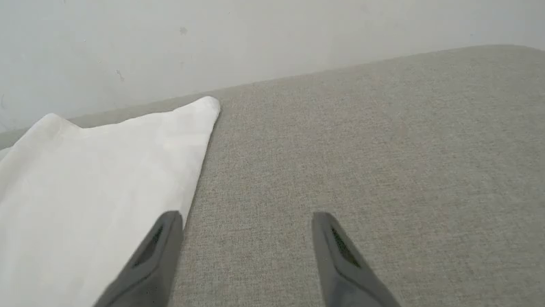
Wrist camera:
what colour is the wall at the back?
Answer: The wall is white, or a pale off-white.
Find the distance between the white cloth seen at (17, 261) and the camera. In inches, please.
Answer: 8.2
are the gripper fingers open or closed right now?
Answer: Open, with a gap between them
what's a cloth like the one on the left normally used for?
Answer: It's normally used for wiping or drying things.
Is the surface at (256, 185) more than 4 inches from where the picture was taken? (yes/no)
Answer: Yes.
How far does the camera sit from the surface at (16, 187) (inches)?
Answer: 11.0
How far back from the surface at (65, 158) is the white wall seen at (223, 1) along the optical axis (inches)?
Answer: 7.3
